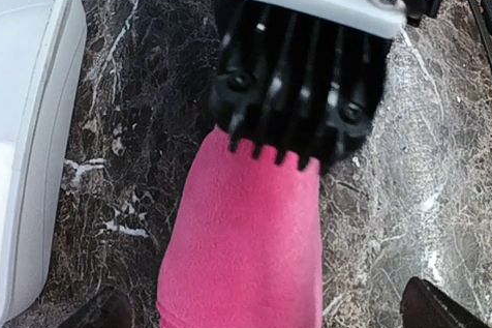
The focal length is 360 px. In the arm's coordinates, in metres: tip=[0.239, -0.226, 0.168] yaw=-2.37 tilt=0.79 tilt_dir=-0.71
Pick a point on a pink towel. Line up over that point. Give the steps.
Pink towel: at (241, 282)
Spot straight below the gripper: (277, 290)
Gap right in the image: about -0.015 m
Gap up in the image: about 0.003 m
Image right, in the arm's axes = (cos(yaw), sin(yaw)) = (cos(-2.37), sin(-2.37)) = (-0.717, -0.697)
Image up, in the arm's axes = (-sin(yaw), cos(yaw)) = (0.697, -0.717)
Move = gap right * image right + gap up * image up = -0.015 * (-0.717, -0.697) + 0.003 * (0.697, -0.717) = (0.013, 0.008) m
Target = tip + move = (0.239, -0.226) + (0.013, 0.008) = (0.252, -0.218) m
Length of the move = sqrt(0.013^2 + 0.008^2) = 0.015 m
Already lined up (within 0.02 m)? 0.015 < 0.02, so yes
